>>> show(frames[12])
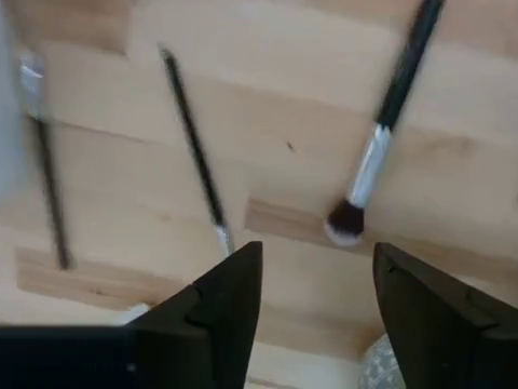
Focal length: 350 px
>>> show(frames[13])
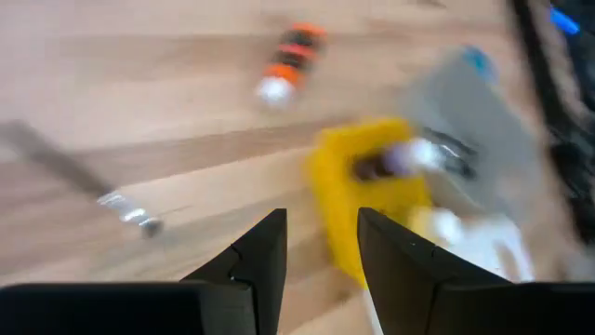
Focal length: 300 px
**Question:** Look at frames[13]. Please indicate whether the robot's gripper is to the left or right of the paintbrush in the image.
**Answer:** right

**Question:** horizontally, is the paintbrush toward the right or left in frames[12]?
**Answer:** right

